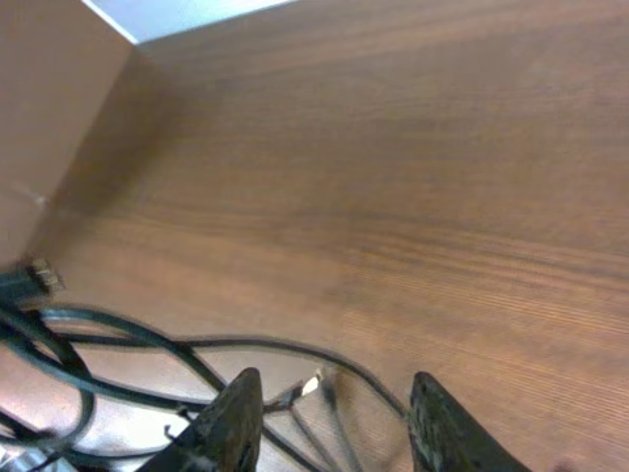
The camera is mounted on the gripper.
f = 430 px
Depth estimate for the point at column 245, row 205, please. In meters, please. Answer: Roughly 0.572 m from the viewpoint.
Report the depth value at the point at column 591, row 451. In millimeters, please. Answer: Looks like 275 mm.
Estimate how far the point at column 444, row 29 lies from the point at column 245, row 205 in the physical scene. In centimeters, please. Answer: Close to 33.1 cm.
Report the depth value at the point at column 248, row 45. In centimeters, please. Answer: I'd say 73.9 cm.
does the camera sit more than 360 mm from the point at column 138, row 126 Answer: yes
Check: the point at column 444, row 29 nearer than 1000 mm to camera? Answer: yes
